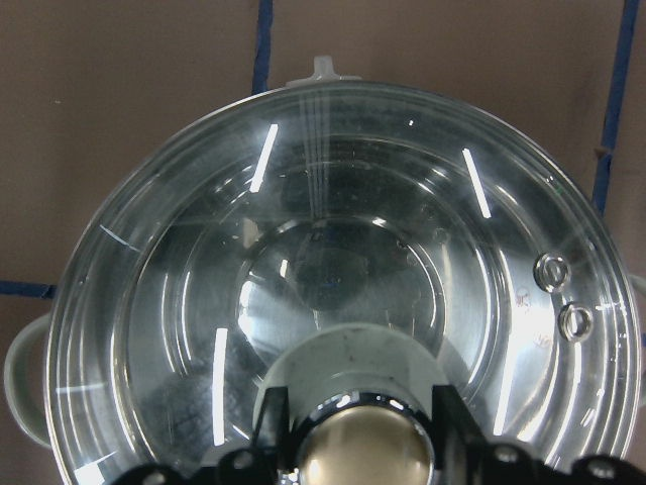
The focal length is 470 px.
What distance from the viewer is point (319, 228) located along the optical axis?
0.27m

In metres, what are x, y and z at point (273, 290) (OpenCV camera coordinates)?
(-0.034, 0.031, 0.282)

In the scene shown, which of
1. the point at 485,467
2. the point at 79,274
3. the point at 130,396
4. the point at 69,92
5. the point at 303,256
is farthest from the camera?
the point at 69,92

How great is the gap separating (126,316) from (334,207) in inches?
4.71

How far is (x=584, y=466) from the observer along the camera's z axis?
10.4 cm

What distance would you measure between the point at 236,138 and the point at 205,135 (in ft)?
0.04

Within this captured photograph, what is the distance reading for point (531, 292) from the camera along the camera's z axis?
0.736 feet

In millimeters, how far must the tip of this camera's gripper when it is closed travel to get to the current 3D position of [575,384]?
109

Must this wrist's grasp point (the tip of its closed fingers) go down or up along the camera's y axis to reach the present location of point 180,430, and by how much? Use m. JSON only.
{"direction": "down", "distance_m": 0.032}

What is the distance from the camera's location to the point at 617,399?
0.646 ft

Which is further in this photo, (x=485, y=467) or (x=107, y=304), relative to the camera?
(x=107, y=304)

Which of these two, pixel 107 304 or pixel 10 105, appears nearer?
pixel 107 304

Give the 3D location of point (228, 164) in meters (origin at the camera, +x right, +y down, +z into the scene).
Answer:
(-0.043, -0.032, 0.198)

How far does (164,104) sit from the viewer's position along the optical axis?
311 millimetres

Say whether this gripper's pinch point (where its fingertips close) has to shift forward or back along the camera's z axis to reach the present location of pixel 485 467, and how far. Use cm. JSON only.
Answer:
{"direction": "back", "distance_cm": 5.1}

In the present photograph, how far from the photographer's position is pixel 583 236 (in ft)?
0.62

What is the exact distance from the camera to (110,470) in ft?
0.65

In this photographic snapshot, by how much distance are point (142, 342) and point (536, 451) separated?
0.622 feet

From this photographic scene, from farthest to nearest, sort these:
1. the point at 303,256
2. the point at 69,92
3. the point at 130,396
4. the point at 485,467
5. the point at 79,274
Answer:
the point at 69,92 → the point at 303,256 → the point at 130,396 → the point at 79,274 → the point at 485,467

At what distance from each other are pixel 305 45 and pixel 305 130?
14.0 cm

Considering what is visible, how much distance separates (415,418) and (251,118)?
0.12 m

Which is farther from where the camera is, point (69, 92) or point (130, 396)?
point (69, 92)

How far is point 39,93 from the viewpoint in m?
0.31

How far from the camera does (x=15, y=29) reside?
0.30m

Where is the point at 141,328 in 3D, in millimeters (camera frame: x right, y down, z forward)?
(-84, 40, 210)

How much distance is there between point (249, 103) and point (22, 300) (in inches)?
9.95

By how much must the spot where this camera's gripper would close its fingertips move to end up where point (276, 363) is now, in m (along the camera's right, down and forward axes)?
(-0.029, -0.017, 0.001)
